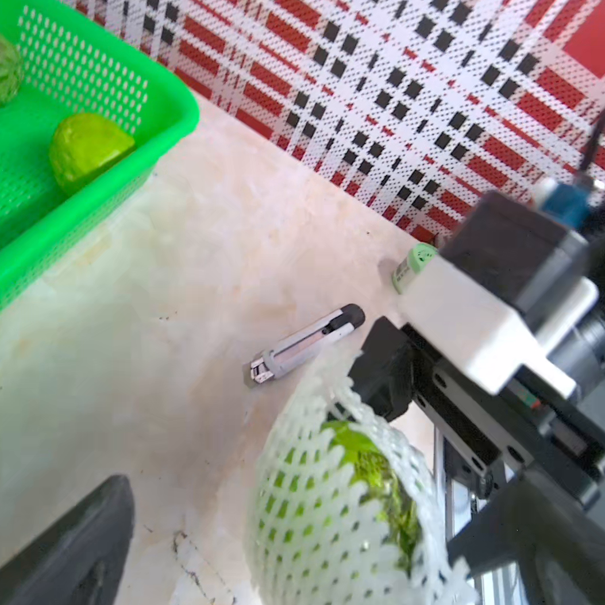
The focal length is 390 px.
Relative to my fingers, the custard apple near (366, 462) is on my right.
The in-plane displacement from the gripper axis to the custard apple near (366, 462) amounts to 0.016 m to the right and 0.027 m down.
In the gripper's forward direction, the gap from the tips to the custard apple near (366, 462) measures 0.031 m.
